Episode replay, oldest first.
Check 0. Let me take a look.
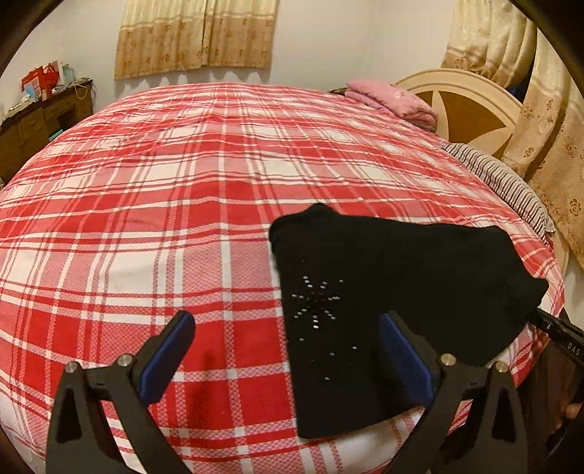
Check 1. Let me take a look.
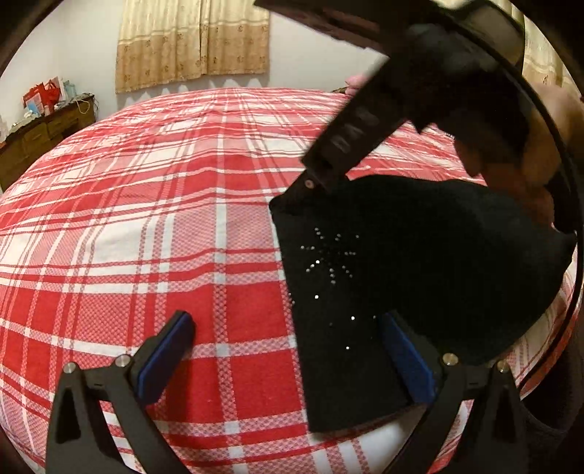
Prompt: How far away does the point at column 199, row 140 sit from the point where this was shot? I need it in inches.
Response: 10.7

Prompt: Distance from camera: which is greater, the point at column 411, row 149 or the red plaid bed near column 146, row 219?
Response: point at column 411, row 149

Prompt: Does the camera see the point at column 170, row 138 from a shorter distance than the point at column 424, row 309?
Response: no

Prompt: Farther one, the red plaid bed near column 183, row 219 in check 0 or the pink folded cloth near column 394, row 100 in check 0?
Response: pink folded cloth

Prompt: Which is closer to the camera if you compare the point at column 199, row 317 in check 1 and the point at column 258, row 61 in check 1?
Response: point at column 199, row 317 in check 1

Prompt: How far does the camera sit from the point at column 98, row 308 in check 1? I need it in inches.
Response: 3.8

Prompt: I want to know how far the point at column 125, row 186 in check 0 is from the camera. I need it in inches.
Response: 8.7

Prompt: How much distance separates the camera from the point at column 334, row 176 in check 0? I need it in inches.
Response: 11.9

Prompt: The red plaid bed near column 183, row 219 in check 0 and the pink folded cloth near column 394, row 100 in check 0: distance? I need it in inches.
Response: 51.3

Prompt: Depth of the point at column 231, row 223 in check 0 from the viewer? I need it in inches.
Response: 7.8

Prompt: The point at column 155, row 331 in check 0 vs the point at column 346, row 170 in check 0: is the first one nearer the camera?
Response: yes

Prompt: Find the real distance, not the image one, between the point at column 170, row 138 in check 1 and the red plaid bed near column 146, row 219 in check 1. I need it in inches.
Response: 8.6

